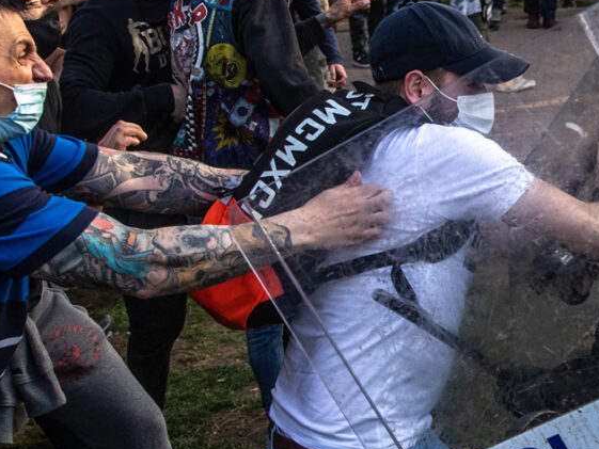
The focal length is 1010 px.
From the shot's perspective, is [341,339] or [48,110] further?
[48,110]

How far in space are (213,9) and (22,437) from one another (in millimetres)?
2135

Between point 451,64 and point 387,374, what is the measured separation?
2.31 feet

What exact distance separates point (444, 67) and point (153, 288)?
0.76m

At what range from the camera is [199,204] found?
108 inches

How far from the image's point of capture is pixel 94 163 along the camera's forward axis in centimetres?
265

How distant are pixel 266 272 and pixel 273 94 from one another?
1899 millimetres

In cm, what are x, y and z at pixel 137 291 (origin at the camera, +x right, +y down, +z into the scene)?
(-33, 14, 206)

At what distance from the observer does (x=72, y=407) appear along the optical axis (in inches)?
115

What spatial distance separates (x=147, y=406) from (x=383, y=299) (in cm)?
139

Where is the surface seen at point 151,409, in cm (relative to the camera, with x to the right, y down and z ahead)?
(-44, 55, 300)

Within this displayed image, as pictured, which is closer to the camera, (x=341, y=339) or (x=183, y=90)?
(x=341, y=339)

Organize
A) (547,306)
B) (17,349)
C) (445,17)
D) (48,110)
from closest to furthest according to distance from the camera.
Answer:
(547,306) < (445,17) < (17,349) < (48,110)

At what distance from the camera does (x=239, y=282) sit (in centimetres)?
214

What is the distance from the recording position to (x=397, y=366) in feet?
5.90

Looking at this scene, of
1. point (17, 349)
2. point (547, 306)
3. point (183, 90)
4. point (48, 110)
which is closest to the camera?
point (547, 306)

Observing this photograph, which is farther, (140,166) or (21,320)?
(140,166)

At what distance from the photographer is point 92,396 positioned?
291 centimetres

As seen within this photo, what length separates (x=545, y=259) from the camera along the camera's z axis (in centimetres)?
168

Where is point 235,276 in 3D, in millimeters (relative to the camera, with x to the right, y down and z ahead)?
(-130, 106, 2056)

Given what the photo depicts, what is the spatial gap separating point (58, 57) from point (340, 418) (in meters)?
2.43

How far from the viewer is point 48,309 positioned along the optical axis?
2957 millimetres

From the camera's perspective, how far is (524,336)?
1.71 meters
